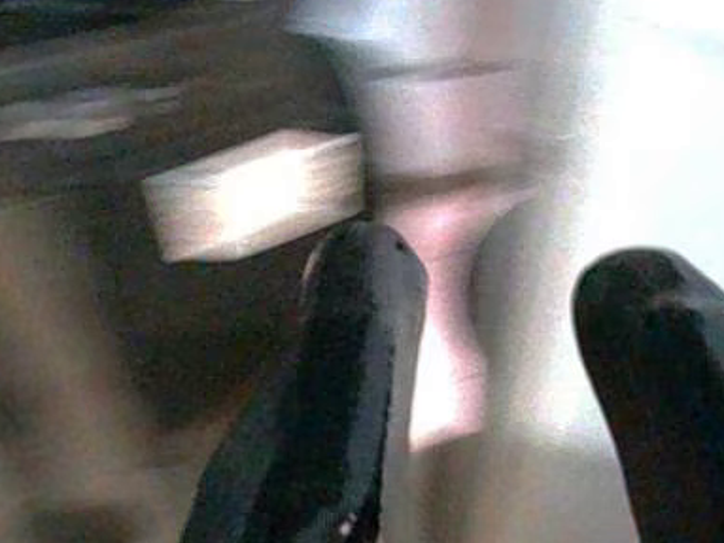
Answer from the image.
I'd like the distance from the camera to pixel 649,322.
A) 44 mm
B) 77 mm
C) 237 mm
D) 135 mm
B

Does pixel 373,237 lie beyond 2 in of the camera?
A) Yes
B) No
A

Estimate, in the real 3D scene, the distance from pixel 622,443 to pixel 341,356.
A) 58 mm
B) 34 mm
B

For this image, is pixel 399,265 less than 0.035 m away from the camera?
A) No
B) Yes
A

